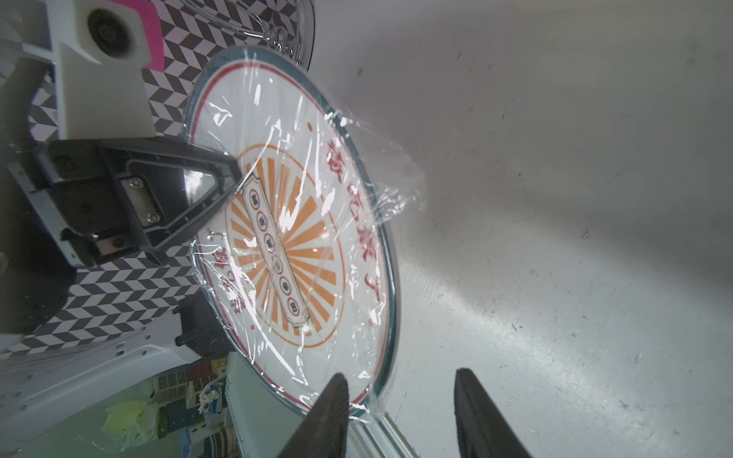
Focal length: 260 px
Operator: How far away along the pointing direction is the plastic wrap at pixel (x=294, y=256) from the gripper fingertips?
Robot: 6.2 centimetres
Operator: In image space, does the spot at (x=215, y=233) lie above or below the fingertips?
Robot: Above
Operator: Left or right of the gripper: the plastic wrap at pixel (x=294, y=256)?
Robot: Left
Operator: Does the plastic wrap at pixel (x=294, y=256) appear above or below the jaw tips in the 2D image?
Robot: Above
